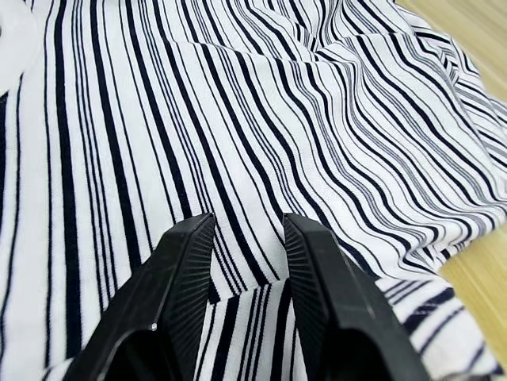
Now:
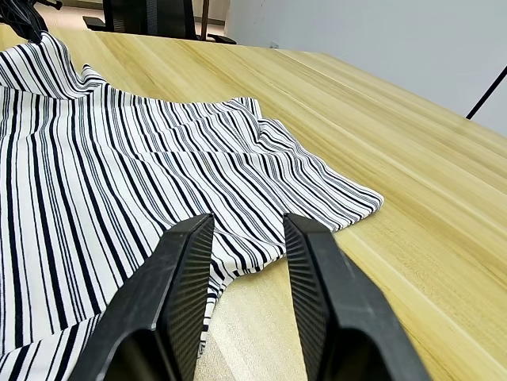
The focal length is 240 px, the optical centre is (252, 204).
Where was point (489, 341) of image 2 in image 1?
out of view
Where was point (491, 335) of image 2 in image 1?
out of view
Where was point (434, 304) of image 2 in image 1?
out of view
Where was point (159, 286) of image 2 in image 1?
on the gripper
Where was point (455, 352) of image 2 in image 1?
out of view
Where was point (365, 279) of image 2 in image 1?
on the gripper
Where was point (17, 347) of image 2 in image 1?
moved
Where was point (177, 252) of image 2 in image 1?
on the gripper
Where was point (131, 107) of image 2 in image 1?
out of view
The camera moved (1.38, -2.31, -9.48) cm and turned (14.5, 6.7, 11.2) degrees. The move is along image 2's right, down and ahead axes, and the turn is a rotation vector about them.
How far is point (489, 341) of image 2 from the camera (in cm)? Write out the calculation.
In image 1: out of view, so can't triangulate
Estimated depth ≈ 18.7 cm
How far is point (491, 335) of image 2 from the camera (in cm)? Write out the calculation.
In image 1: out of view, so can't triangulate
Estimated depth ≈ 19.2 cm
